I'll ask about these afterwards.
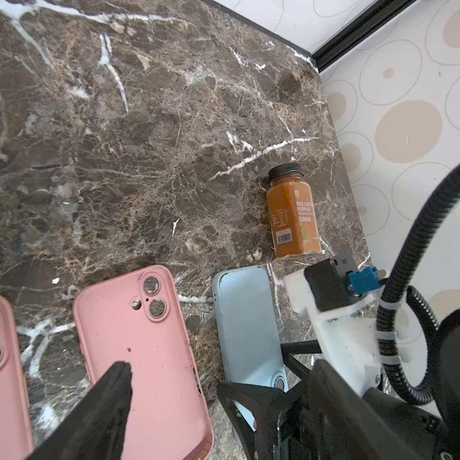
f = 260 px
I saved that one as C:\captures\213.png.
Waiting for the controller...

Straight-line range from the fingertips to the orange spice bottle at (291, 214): 9.0 inches.
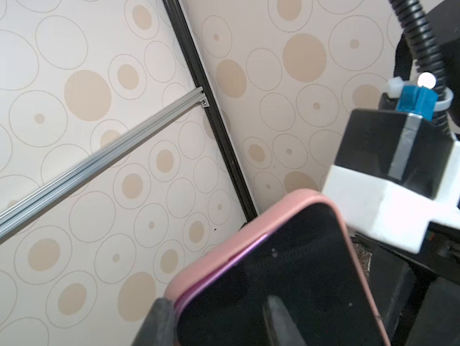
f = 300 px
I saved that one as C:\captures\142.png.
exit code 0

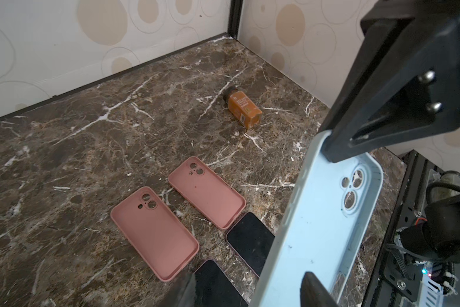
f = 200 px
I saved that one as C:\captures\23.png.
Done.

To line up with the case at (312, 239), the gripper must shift right.
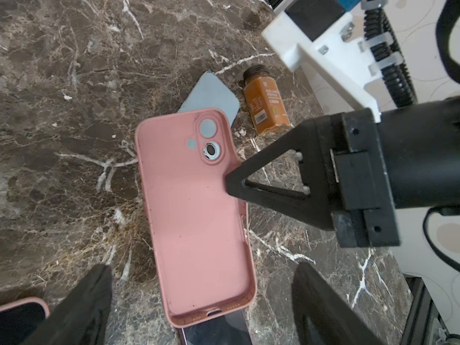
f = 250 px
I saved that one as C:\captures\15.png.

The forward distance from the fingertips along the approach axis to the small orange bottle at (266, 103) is 12.1 inches.
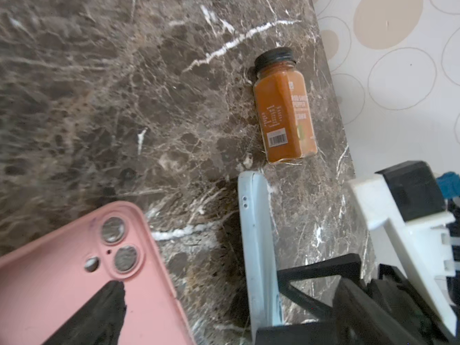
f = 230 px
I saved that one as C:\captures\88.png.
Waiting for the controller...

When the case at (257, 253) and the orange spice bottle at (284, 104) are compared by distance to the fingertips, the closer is the case.
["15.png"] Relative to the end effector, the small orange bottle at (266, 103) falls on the right.
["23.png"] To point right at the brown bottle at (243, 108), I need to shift 0.1 inches to the left and 0.0 inches up.
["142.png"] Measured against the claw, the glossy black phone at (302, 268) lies right.
